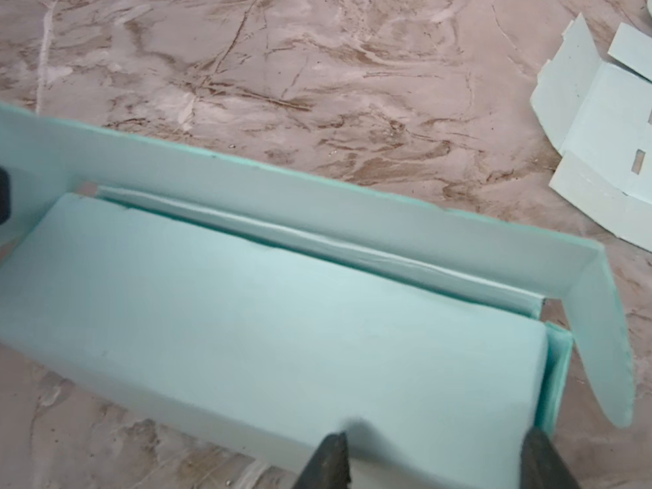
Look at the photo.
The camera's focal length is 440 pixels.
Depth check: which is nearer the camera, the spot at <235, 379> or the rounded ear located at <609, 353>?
The rounded ear located at <609, 353>.

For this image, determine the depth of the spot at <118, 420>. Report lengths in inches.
9.0 inches.

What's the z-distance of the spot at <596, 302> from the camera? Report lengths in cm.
9.2 centimeters.

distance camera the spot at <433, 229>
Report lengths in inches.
4.1 inches.

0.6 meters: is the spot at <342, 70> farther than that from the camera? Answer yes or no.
No.

